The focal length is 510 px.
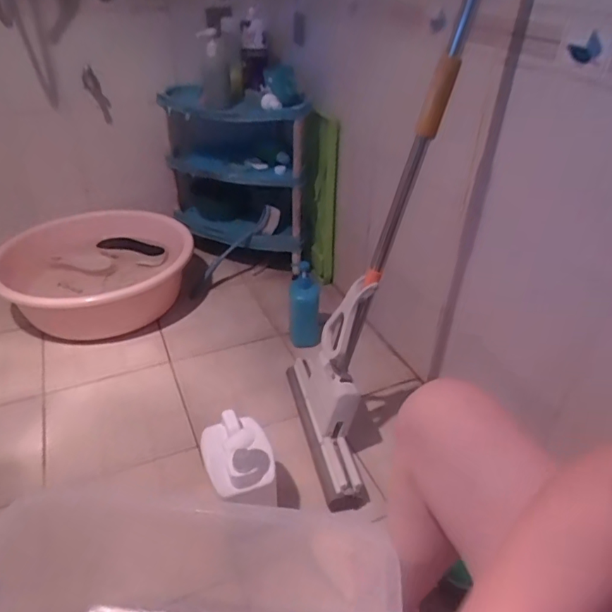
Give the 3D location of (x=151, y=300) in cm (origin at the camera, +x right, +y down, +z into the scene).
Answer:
(-44.1, -1.7, 144.8)

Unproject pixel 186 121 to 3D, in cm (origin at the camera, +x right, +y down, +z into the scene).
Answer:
(-35.1, -54.2, 148.6)

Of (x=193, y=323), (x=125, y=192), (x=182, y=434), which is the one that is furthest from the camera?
(x=125, y=192)

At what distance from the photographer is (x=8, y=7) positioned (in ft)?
4.19

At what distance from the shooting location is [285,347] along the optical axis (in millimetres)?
1335

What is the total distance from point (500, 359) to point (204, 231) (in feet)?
3.18

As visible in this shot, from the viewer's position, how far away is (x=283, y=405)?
1.14 metres

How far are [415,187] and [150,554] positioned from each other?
1.01 metres

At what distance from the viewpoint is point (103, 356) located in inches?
51.70

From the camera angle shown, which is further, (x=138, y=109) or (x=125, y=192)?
(x=125, y=192)

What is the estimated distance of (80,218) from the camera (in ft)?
4.97

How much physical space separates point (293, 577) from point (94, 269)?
1.12m

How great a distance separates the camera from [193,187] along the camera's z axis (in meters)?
1.65

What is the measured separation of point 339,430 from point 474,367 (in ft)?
1.44

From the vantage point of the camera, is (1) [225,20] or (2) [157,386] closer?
(2) [157,386]

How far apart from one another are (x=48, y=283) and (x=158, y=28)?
0.79 meters

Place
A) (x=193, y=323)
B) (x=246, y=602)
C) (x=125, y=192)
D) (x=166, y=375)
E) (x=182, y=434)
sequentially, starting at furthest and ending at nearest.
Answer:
(x=125, y=192) > (x=193, y=323) > (x=166, y=375) > (x=182, y=434) > (x=246, y=602)

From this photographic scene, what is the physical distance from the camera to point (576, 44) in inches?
24.60

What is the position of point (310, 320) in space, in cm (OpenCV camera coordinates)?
(1.2, 3.8, 133.2)

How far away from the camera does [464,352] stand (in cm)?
122.9

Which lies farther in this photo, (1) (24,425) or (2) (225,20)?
(2) (225,20)

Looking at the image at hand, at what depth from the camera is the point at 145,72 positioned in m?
1.40

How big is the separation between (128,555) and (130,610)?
0.08m
